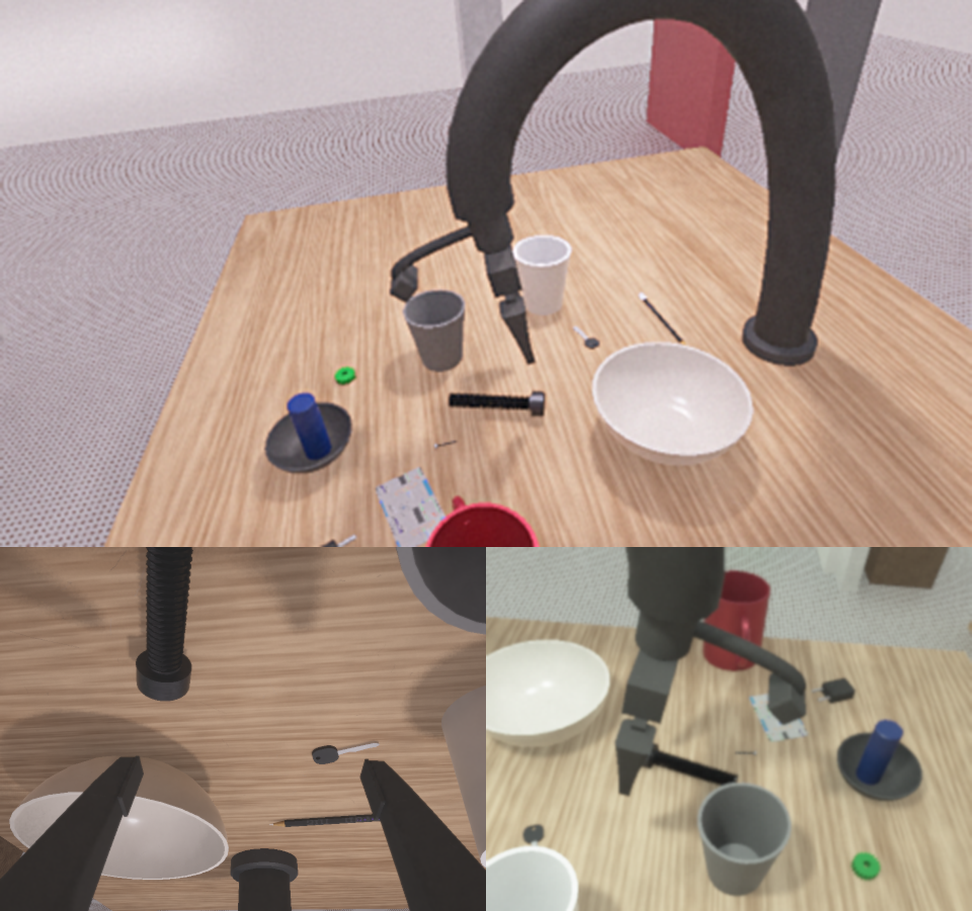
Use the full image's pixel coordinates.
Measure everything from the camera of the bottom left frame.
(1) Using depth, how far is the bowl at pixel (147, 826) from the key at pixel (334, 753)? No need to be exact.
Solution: about 0.20 metres
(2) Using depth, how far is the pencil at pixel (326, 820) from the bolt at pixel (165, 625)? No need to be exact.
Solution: about 0.27 metres
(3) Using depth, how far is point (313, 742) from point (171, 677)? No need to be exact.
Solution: about 0.13 metres
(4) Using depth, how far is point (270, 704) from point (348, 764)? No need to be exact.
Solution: about 0.10 metres
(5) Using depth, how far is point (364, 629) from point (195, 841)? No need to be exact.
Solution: about 0.25 metres
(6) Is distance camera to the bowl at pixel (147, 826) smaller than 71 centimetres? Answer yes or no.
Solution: yes
